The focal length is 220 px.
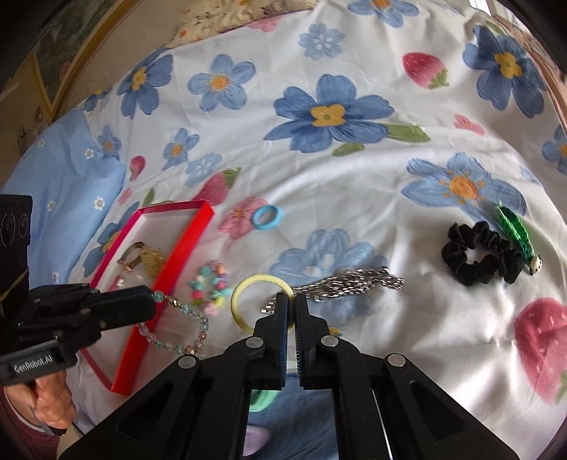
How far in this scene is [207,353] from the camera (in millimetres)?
172

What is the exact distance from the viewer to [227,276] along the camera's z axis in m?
0.237

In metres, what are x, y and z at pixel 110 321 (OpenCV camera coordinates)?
(-0.107, 0.048, 0.092)

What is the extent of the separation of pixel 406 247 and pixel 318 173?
0.552 feet

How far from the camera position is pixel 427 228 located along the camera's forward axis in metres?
0.183

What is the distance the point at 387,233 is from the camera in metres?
0.202

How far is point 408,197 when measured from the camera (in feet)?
0.692

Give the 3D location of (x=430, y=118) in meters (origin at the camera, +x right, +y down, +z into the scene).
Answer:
(0.286, -0.248, 0.315)

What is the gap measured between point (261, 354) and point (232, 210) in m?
0.281

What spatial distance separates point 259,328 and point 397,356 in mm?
60

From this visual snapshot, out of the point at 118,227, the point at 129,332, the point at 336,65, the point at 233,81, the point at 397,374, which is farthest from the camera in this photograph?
the point at 118,227

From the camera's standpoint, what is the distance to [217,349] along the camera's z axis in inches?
6.80

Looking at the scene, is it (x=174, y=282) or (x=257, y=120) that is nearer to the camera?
(x=174, y=282)

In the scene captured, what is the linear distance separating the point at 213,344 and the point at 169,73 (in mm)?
663

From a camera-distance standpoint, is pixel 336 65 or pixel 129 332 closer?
pixel 129 332

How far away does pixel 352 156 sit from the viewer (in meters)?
0.297

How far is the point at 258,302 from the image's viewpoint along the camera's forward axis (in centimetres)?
20.2
